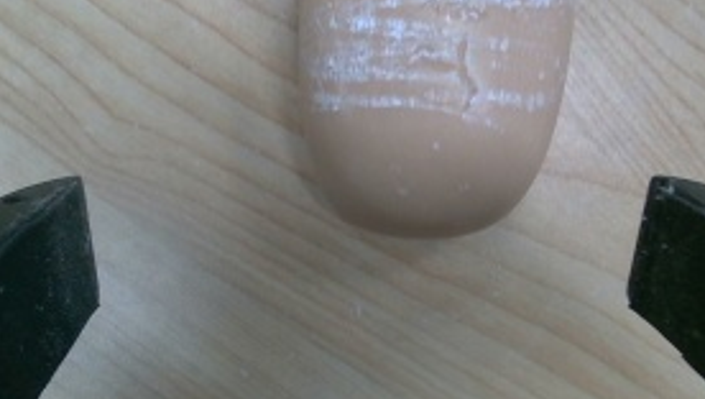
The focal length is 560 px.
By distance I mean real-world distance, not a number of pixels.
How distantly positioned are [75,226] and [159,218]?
54mm

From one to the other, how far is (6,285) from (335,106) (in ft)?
0.214

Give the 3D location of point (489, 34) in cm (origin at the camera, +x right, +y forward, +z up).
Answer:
(2.6, 10.6, 3.2)

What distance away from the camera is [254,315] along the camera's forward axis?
0.472ft

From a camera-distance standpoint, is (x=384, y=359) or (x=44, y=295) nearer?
(x=44, y=295)

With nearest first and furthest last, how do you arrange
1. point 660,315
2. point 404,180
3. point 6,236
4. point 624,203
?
point 6,236
point 660,315
point 404,180
point 624,203

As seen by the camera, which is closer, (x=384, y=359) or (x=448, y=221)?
(x=448, y=221)

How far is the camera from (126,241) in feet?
0.447

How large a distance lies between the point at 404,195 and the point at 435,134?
0.046 ft

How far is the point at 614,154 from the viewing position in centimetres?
14.1

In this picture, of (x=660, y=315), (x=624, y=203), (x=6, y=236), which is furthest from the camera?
(x=624, y=203)

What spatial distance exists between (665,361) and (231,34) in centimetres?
14.3

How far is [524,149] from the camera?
0.372 feet

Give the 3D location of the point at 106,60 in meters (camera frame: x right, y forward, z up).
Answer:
(-0.057, 0.126, 0.032)

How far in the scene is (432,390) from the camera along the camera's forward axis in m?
0.154

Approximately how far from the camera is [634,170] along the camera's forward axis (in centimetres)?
14.2

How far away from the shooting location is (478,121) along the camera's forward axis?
109mm

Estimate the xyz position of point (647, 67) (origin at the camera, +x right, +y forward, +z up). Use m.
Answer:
(0.072, 0.136, 0.032)

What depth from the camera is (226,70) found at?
0.128 m

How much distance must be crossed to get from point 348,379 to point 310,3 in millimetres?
98

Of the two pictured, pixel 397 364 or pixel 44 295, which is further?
pixel 397 364

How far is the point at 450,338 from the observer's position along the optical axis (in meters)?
0.150
